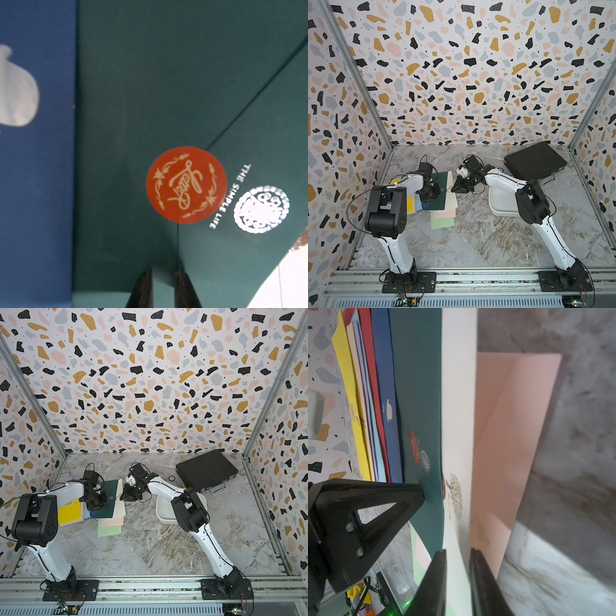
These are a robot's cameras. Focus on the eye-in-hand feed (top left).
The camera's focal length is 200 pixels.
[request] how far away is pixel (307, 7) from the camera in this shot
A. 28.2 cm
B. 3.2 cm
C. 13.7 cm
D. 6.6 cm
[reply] D. 6.6 cm
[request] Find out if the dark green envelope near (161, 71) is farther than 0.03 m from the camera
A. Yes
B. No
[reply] A. Yes
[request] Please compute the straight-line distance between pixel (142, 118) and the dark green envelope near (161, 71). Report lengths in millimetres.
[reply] 15 mm
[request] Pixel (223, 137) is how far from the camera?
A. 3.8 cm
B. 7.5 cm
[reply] B. 7.5 cm
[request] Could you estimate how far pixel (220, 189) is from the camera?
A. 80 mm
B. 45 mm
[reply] A. 80 mm
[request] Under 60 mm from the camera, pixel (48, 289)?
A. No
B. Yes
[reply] A. No
